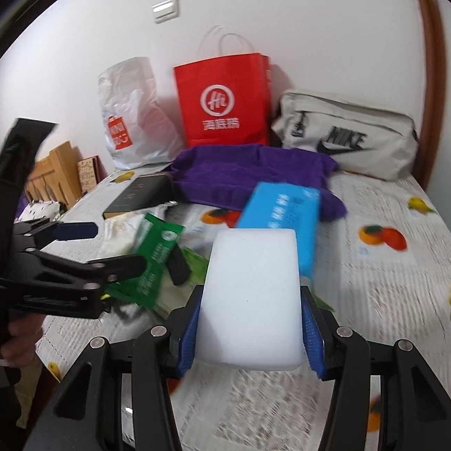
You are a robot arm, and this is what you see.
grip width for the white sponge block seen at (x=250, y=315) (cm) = 4.8
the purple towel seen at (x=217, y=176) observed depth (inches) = 17.7
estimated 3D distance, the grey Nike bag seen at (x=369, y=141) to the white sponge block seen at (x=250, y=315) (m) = 0.468
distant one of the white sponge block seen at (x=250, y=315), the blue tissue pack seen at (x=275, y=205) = blue tissue pack
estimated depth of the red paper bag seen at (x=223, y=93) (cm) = 43.6
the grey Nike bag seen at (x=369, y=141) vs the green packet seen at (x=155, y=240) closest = green packet
